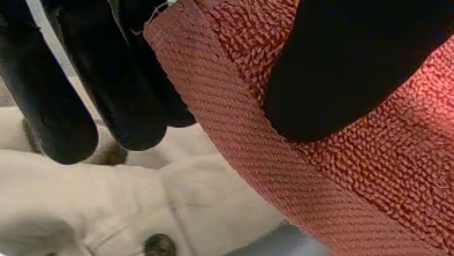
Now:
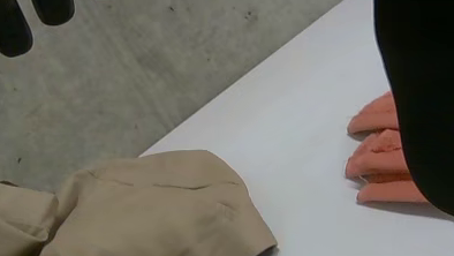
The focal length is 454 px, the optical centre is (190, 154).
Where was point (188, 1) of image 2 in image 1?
out of view
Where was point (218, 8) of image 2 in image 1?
out of view
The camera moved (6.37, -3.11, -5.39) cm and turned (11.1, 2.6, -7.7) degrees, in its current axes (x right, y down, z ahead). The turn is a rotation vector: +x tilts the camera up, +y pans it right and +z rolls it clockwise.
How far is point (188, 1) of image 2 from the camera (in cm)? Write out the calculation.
Match in image 1: out of view, so can't triangulate
Depth by eye ~ 68.8 cm
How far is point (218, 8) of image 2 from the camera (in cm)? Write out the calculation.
Match in image 1: out of view, so can't triangulate
Depth by eye ~ 70.9 cm
